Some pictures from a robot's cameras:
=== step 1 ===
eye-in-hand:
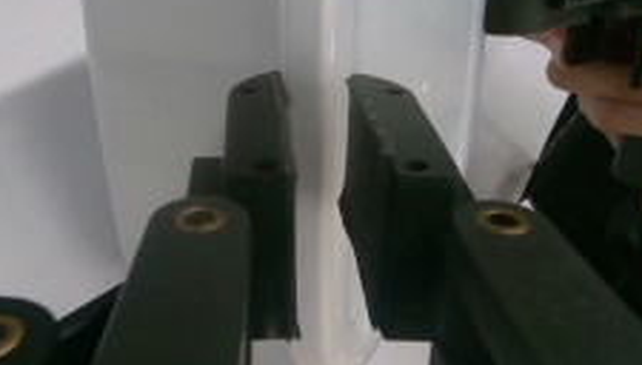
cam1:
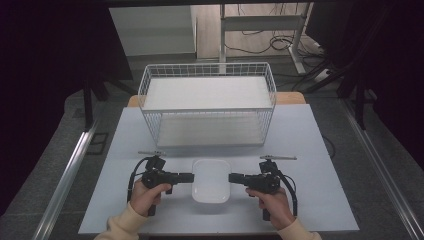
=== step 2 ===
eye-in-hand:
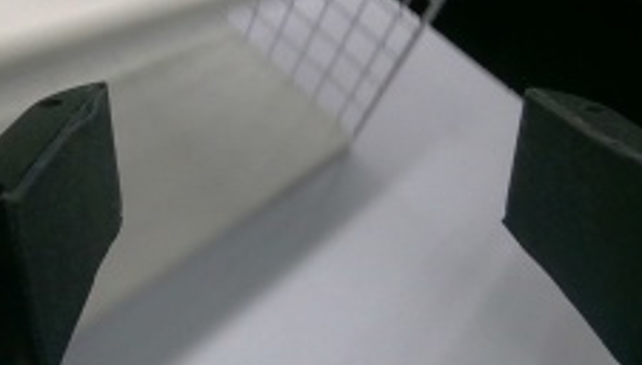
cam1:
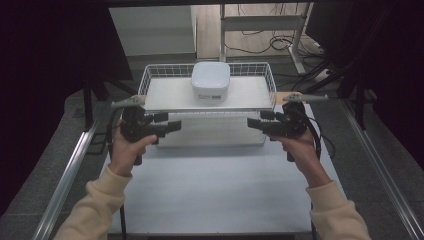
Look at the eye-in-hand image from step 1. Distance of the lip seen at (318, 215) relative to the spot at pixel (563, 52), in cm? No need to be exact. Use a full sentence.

Going straight from the spot at pixel (563, 52) to the lip seen at (318, 215) covers 16 cm.

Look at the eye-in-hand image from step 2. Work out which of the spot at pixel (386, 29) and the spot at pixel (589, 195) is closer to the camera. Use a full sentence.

Looking at the spot at pixel (386, 29) and the spot at pixel (589, 195), what sits nearer the lens is the spot at pixel (589, 195).

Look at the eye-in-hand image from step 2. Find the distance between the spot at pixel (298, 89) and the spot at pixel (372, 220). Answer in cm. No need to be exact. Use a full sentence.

The vector from the spot at pixel (298, 89) to the spot at pixel (372, 220) has a length of 13 cm.

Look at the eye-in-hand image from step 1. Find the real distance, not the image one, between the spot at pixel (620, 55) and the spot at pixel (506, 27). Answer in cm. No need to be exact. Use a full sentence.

distance from the spot at pixel (620, 55) to the spot at pixel (506, 27) is roughly 7 cm

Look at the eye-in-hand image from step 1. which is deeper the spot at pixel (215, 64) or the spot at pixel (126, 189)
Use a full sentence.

Looking at the spot at pixel (215, 64) and the spot at pixel (126, 189), the one further back is the spot at pixel (126, 189).

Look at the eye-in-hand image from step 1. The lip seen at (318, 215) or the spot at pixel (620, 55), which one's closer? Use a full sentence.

Between the lip seen at (318, 215) and the spot at pixel (620, 55), the nearer to the camera turns out to be the lip seen at (318, 215).

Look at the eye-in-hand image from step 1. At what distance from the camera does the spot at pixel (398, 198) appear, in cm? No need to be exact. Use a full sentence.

The distance between the lens and the spot at pixel (398, 198) is 8 cm.

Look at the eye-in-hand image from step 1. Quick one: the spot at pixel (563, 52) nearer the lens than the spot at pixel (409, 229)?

No.

